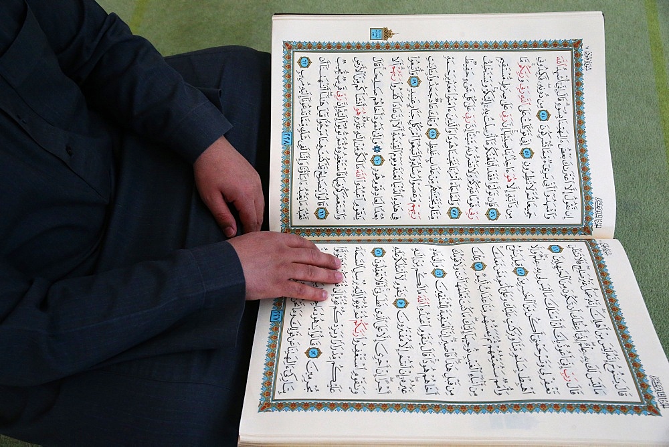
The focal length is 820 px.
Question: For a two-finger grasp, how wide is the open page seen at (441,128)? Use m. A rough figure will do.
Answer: 0.27 meters.

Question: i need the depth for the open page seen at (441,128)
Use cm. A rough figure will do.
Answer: 103 centimeters.

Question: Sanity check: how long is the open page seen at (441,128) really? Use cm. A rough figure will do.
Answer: 42 centimeters.

